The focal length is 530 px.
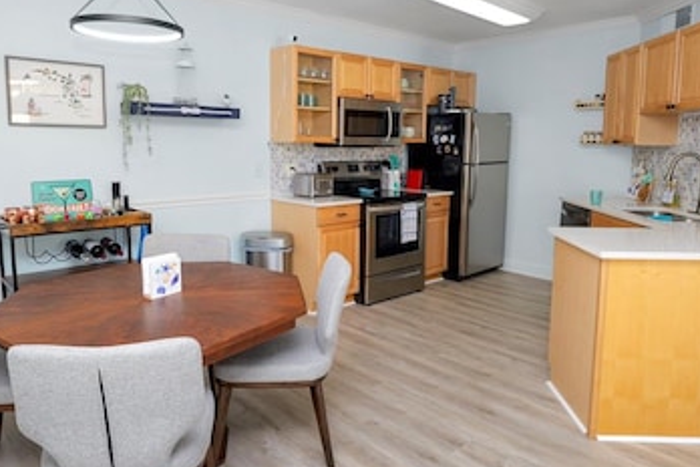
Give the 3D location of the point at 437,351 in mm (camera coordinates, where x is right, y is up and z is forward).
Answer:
(583, -780, 3586)

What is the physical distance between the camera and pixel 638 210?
401cm

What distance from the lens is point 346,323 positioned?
13.5 ft

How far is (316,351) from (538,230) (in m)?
3.81

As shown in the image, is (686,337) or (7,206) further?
(7,206)

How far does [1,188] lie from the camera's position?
3.21m

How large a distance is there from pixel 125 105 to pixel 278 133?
1.30 meters

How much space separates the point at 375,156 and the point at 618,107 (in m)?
2.29

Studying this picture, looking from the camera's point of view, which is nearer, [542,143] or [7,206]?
[7,206]

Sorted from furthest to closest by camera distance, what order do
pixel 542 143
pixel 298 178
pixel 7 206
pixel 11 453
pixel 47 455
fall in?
pixel 542 143, pixel 298 178, pixel 7 206, pixel 11 453, pixel 47 455

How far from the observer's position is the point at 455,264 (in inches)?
210

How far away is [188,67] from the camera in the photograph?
390 centimetres

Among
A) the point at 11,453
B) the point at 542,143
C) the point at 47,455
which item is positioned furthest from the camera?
the point at 542,143

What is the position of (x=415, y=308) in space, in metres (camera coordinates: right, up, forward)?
(0.55, -0.62, 4.48)

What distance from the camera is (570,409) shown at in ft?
9.25

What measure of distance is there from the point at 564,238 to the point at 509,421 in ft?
3.22

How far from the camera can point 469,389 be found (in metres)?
3.05

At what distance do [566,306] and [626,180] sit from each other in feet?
8.27

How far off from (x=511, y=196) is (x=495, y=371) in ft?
9.36

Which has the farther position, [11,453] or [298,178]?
[298,178]

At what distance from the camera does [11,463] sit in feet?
7.66

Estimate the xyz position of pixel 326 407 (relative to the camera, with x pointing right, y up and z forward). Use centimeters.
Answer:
(-12, -91, 283)

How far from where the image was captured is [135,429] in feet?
4.72
